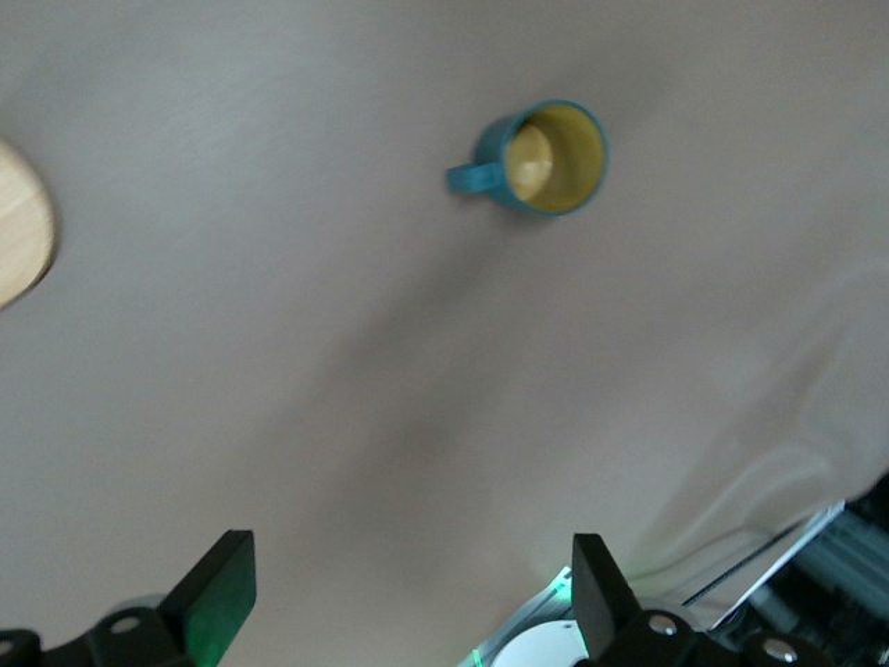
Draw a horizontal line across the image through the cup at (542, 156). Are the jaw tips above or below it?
below
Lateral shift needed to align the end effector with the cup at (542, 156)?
right: 3.6 inches
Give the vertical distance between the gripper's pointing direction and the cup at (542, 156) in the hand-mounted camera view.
up: 7.7 inches
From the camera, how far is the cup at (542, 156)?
about 18.6 inches
